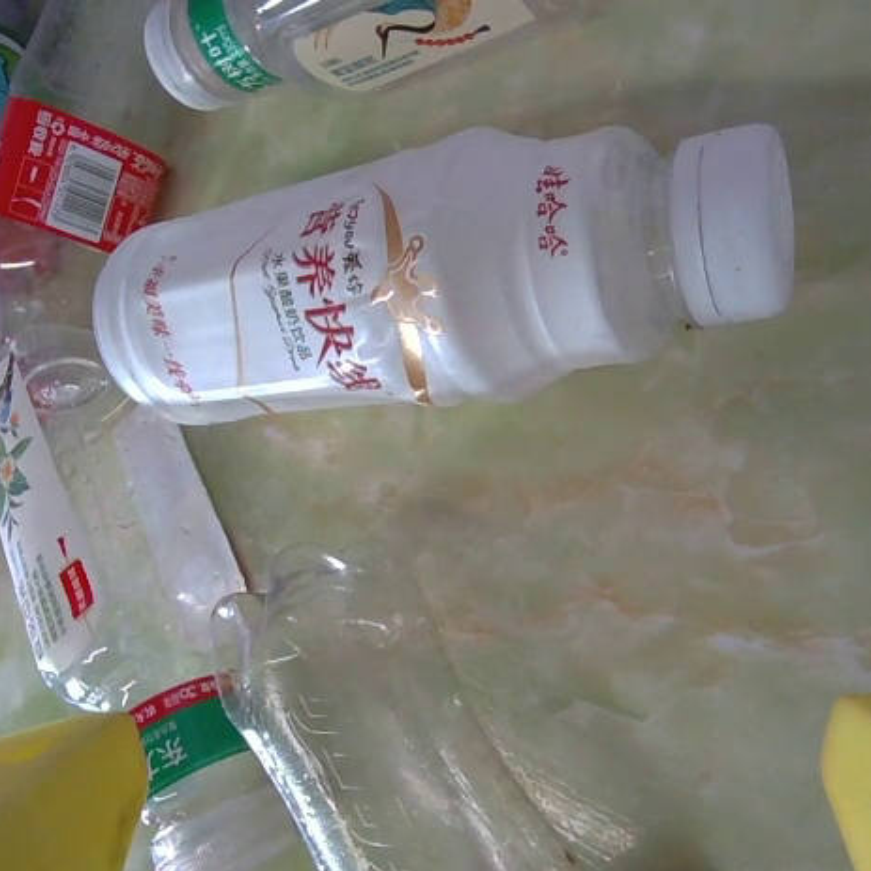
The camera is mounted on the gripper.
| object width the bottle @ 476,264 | 6.1 cm |
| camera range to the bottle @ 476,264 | 15.8 cm |
